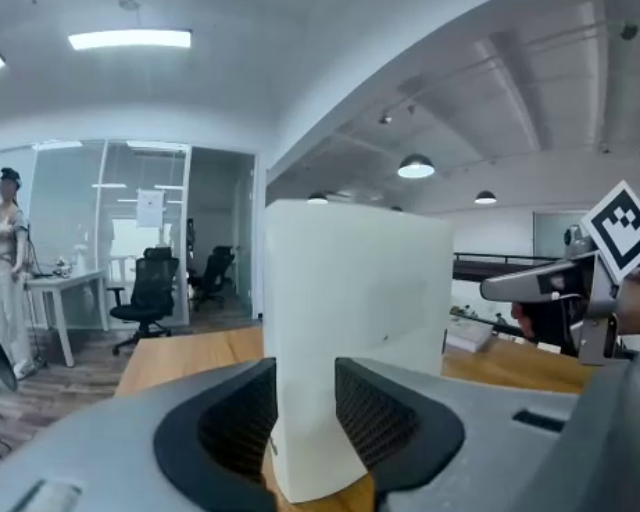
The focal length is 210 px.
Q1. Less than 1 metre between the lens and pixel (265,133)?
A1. No

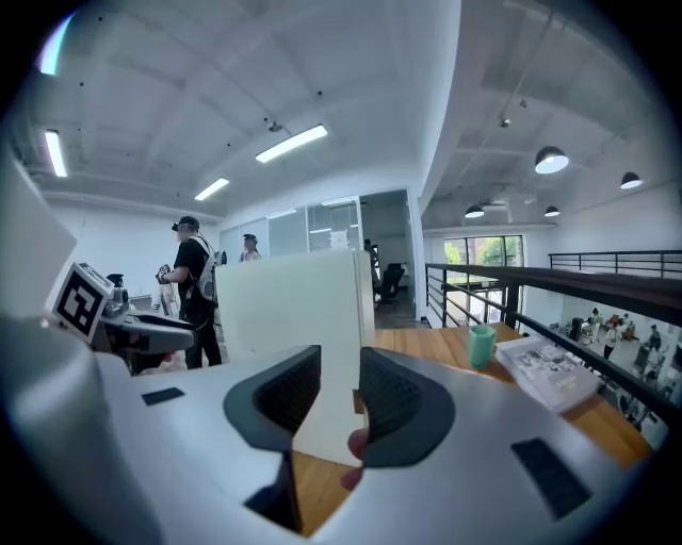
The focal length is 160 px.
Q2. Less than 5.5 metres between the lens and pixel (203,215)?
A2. Yes

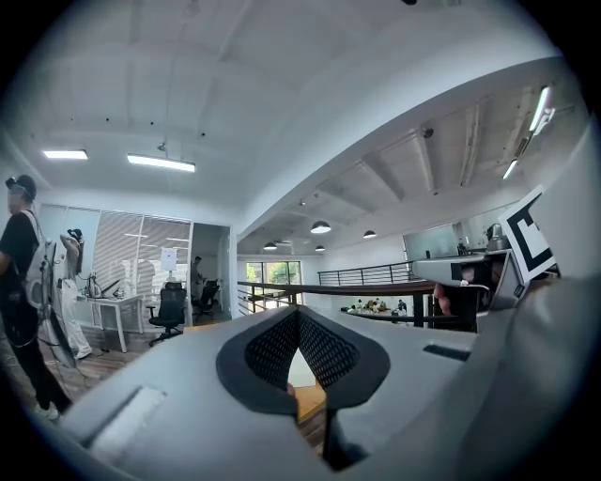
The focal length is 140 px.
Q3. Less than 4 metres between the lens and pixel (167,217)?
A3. Yes

